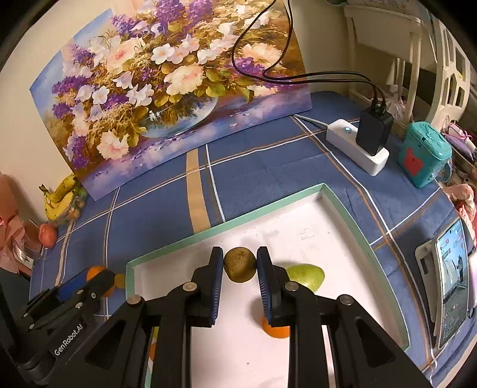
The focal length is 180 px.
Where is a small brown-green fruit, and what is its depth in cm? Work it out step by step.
Location: (240, 264)
Opposite edges: (240, 246), (240, 283)
Size in pixels = 283 - 246 = 37 px
Real size ~ 2.5 cm
Distance from the camera = focal length * real size / size in pixels = 180 * 2.5 / 37 = 12.2 cm
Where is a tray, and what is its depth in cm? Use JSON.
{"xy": [298, 197], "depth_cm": 21.5}
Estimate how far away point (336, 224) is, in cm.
20.2
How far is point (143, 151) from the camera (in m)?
0.340
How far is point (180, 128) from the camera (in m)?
0.329
